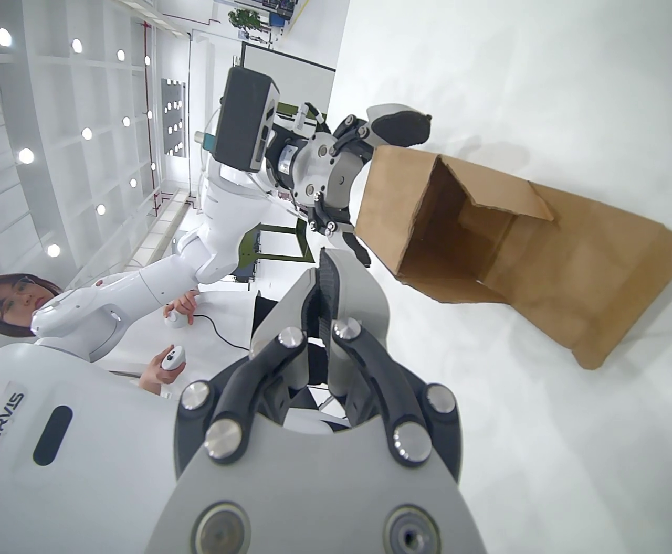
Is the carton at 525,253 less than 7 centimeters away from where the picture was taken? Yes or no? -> no
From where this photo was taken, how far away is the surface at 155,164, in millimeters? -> About 5864 millimeters.
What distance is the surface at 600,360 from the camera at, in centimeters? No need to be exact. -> Around 12 centimeters.
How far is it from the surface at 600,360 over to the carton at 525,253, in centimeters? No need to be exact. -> I'd say 7 centimeters.
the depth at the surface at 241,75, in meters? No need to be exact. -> Its depth is about 0.16 meters.
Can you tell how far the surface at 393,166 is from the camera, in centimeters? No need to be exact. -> I'd say 17 centimeters.
